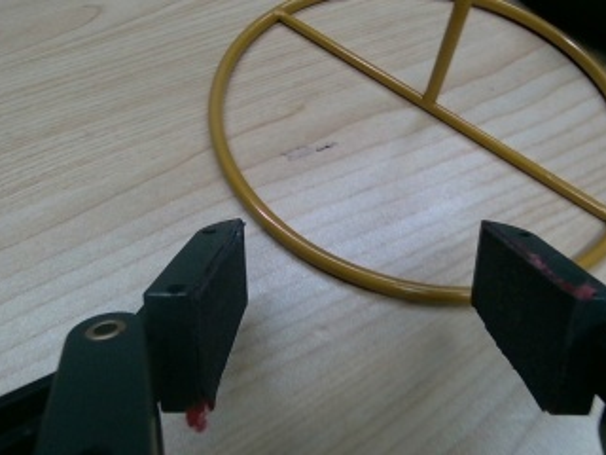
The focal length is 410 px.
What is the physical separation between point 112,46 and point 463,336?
17.0 cm

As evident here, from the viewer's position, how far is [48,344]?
4.29 inches

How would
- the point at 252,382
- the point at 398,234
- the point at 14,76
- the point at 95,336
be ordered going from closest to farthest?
the point at 95,336
the point at 252,382
the point at 398,234
the point at 14,76

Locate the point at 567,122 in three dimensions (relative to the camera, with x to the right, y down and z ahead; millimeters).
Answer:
(104, -41, 155)

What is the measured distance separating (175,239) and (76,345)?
65 millimetres

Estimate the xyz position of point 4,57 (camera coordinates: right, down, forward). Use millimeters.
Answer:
(-116, -66, 164)

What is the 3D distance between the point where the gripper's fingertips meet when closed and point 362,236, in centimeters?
1.5

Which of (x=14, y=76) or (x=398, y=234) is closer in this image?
(x=398, y=234)

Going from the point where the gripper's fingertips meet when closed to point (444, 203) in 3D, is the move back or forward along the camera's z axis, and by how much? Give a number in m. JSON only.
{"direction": "forward", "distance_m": 0.021}

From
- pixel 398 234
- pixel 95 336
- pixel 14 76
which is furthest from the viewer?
pixel 14 76

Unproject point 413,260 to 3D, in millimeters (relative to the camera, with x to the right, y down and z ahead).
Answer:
(34, 10, 123)

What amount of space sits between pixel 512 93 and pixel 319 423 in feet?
0.47

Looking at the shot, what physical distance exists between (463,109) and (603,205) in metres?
0.06

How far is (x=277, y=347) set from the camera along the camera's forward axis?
0.11 meters

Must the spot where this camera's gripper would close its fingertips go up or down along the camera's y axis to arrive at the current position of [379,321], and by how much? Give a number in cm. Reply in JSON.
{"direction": "down", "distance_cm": 1.8}

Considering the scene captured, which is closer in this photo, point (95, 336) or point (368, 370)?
point (95, 336)

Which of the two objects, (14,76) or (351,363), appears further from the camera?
(14,76)

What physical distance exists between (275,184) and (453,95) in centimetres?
8.3

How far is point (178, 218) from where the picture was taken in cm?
12.9

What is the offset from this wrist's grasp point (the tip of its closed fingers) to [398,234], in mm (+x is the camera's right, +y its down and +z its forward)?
(15, -5, 15)

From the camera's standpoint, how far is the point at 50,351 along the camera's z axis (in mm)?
108

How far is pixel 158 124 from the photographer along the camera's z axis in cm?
14.9

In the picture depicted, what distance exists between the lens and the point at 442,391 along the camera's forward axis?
0.10m

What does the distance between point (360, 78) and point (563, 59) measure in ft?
0.31

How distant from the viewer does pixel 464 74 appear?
0.17m

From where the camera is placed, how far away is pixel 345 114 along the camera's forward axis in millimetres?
154

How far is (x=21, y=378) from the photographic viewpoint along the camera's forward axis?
0.344 ft
